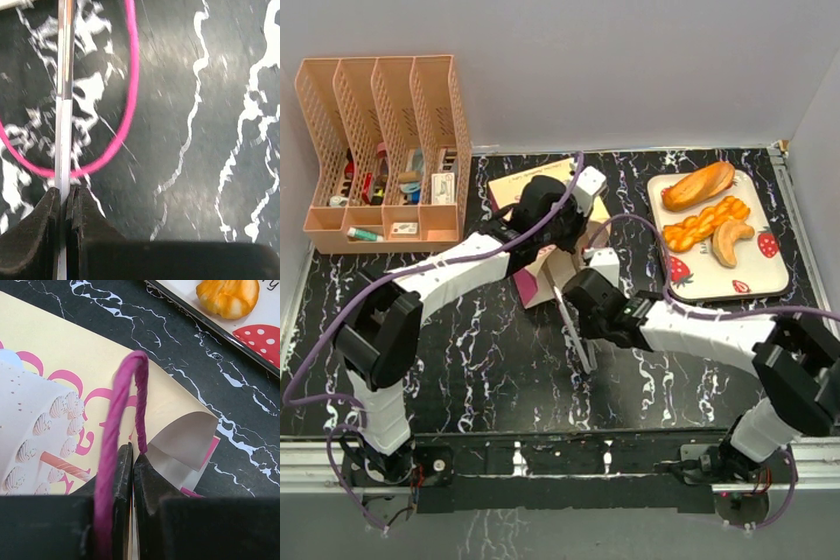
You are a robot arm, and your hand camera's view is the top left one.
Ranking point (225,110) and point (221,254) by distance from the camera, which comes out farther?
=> point (225,110)
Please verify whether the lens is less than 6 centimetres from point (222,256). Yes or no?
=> yes
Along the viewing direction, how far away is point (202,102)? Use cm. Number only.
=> 18.7
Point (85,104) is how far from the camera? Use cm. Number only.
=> 18.3
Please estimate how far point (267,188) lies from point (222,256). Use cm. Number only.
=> 17.4
